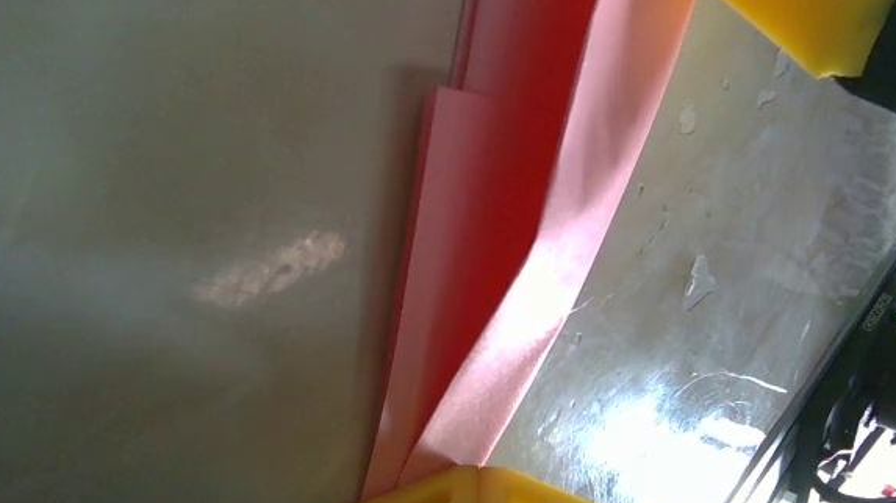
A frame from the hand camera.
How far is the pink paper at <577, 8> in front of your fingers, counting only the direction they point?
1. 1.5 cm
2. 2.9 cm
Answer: 1
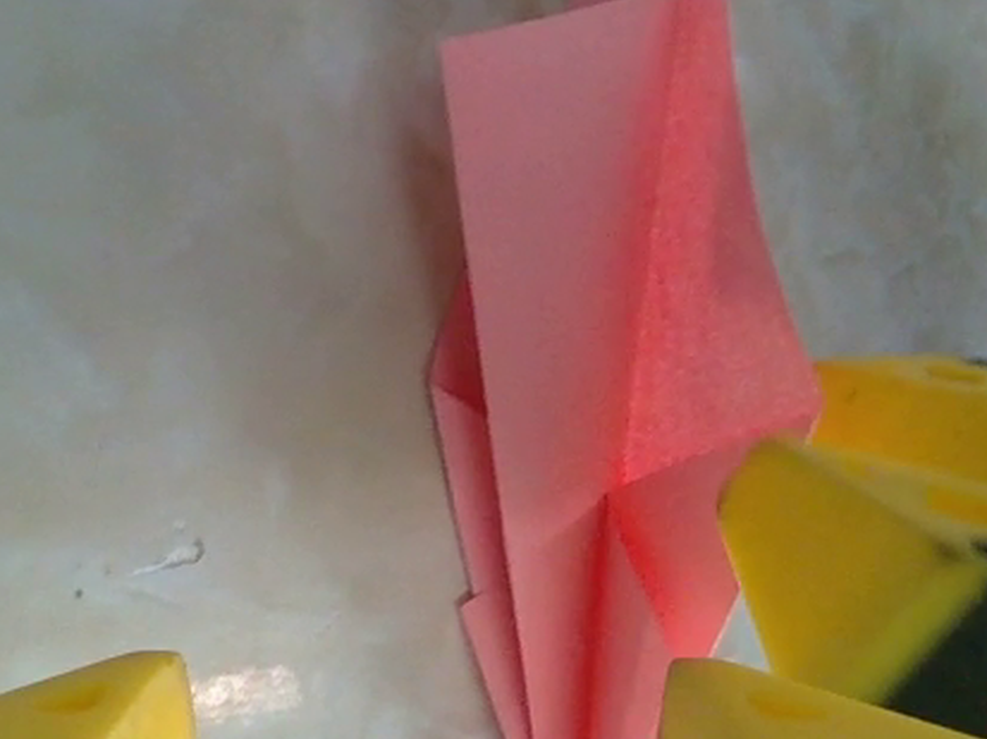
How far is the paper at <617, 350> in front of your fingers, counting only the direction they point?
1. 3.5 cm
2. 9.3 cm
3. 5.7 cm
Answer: 2
